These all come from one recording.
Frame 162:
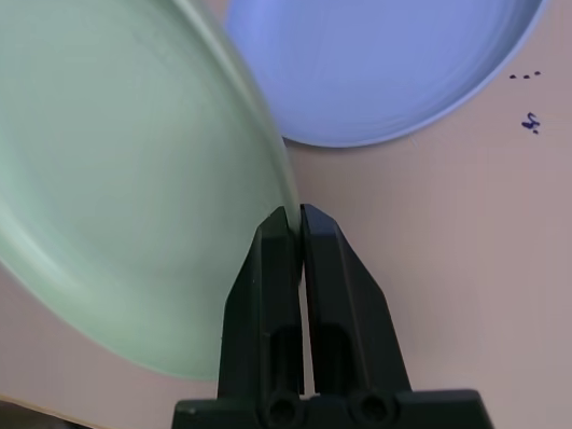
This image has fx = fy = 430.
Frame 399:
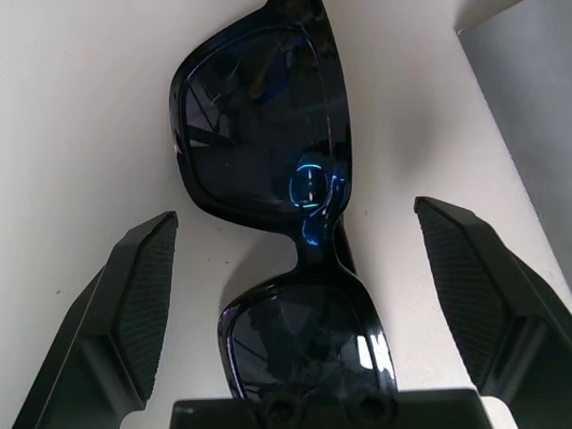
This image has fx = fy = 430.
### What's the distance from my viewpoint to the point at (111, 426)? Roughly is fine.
Roughly 8 centimetres

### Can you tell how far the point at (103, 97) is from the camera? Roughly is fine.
Roughly 13 centimetres

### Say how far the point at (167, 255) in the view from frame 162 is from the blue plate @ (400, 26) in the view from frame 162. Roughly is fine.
Roughly 19 centimetres

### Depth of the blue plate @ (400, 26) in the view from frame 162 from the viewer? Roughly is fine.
Roughly 25 centimetres

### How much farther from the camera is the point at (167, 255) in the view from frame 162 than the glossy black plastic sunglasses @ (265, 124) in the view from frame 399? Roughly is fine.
5 centimetres

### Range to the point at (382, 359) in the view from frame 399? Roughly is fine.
Roughly 13 centimetres

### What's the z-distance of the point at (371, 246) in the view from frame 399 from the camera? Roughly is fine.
Roughly 15 centimetres

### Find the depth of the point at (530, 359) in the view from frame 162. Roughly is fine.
Roughly 20 centimetres

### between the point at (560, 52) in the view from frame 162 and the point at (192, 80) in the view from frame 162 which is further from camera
The point at (560, 52) in the view from frame 162

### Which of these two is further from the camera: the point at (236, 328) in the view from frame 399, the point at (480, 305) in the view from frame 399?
The point at (236, 328) in the view from frame 399

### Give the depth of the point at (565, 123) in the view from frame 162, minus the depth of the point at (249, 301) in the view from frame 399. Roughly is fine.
8 centimetres

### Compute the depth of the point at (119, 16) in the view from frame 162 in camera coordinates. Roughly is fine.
Roughly 12 centimetres

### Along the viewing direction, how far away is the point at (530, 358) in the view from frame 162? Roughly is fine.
Roughly 20 centimetres

